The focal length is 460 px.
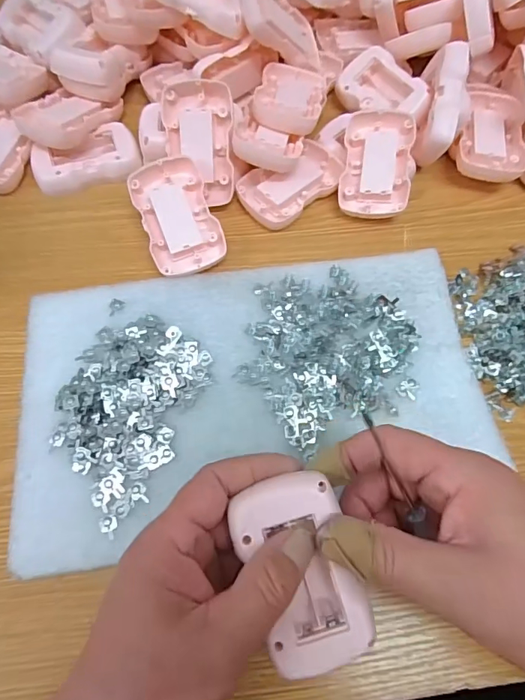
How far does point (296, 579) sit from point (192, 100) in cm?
34.0

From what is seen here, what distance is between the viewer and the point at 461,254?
14.58 inches

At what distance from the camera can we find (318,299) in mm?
333

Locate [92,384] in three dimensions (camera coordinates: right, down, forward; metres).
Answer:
(-0.111, 0.023, 0.300)

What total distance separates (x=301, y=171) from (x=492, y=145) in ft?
0.528

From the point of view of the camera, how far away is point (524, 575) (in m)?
0.173

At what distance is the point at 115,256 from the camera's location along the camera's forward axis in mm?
361

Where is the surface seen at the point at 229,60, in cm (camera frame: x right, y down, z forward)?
(-2.8, -24.6, 38.8)

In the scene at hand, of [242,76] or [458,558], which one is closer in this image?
[458,558]

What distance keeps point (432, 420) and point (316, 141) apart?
251 mm

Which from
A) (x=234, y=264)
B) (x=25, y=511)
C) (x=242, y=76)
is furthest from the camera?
(x=242, y=76)

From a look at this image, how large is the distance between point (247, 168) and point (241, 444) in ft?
0.734

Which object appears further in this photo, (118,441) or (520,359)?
(520,359)

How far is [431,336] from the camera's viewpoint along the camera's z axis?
328mm

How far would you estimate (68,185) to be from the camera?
375 millimetres

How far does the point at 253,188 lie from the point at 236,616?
30.7 centimetres

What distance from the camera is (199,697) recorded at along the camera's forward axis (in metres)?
0.166

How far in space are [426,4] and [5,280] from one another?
17.09 inches

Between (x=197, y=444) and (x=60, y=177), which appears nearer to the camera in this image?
(x=197, y=444)

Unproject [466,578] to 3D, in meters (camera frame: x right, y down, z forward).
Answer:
(0.079, 0.089, 0.178)

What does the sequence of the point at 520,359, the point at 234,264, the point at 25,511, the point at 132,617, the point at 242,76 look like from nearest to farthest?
the point at 132,617
the point at 25,511
the point at 520,359
the point at 234,264
the point at 242,76

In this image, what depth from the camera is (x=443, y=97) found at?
363 mm

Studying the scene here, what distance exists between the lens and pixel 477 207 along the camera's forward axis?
388 mm
